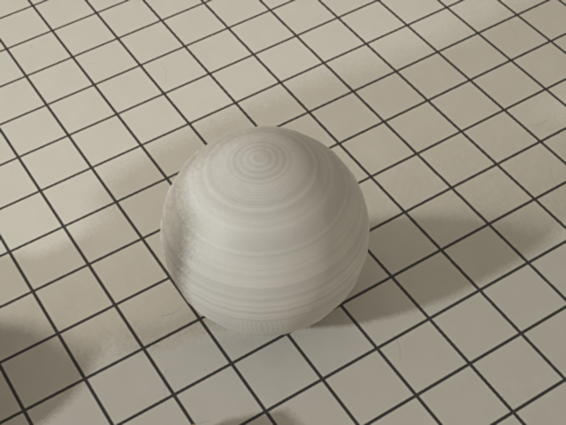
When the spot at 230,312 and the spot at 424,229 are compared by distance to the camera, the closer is the spot at 230,312.
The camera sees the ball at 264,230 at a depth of 31.0 cm.
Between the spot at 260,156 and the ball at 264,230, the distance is 2.4 cm.
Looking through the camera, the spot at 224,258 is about 31.2 cm away.
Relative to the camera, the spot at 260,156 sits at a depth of 31.8 cm.
